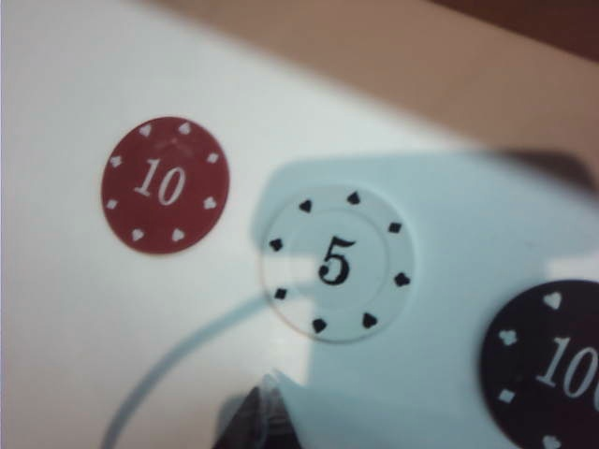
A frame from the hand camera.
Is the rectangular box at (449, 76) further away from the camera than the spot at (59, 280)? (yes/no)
no

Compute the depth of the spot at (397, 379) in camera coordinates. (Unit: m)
Depth: 0.101 m.

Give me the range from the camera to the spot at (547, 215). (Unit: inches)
Somewhere near 3.8 in.

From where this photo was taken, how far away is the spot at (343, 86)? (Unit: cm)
Approximately 11.2 cm.

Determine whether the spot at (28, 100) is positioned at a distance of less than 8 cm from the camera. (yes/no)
no

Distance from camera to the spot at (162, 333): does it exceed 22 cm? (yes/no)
no

